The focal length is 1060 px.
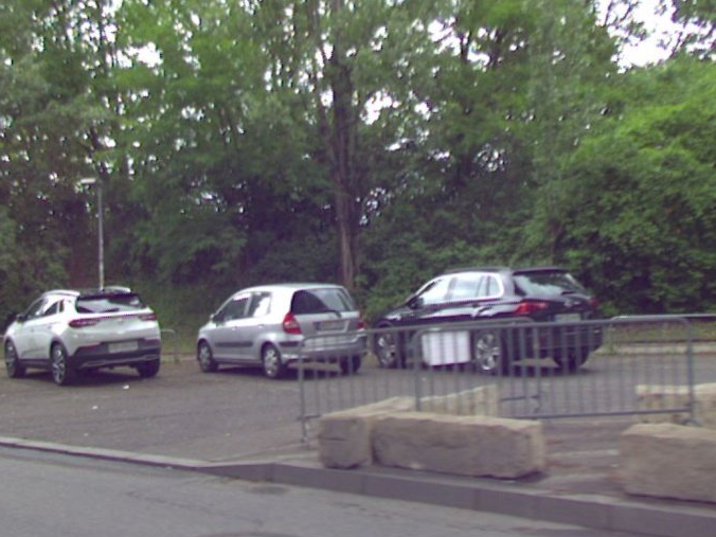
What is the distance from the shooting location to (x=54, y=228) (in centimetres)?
2988

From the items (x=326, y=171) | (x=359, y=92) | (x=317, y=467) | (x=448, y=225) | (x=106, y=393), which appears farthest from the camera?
(x=448, y=225)

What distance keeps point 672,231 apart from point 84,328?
1391 centimetres

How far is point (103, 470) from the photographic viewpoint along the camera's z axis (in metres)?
10.6

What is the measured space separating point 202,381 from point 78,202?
19604 millimetres

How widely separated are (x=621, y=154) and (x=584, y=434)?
15773 millimetres

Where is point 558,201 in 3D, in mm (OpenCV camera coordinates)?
(4882, -1596, 26800)

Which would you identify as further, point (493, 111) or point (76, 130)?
point (493, 111)

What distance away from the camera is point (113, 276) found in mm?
31399

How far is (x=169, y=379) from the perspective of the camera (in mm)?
18635

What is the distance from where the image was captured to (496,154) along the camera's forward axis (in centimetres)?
2984

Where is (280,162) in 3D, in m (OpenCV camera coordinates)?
(-1.92, -2.51, 25.70)

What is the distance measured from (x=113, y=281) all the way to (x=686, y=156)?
16305 millimetres

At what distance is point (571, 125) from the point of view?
84.8 feet

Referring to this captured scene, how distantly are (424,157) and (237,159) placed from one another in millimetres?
6648

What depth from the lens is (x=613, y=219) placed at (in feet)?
82.3

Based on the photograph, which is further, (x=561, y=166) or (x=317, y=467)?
(x=561, y=166)

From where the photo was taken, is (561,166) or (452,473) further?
(561,166)

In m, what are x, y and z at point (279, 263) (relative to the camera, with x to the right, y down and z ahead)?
(-2.16, -0.15, 28.43)

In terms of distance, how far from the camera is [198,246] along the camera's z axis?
25439mm

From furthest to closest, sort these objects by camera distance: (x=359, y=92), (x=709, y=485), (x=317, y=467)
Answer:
(x=359, y=92) > (x=317, y=467) > (x=709, y=485)

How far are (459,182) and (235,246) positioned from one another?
910 centimetres

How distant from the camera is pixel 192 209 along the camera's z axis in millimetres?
30042
